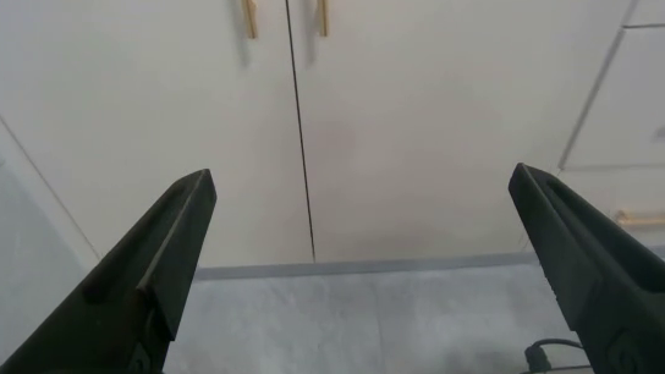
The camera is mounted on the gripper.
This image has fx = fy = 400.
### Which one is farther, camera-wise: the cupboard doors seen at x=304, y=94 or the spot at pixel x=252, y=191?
The spot at pixel x=252, y=191.

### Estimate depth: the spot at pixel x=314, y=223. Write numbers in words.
Six hundred eighty-three millimetres.

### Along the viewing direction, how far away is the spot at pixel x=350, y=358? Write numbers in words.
Seven hundred twenty-four millimetres.

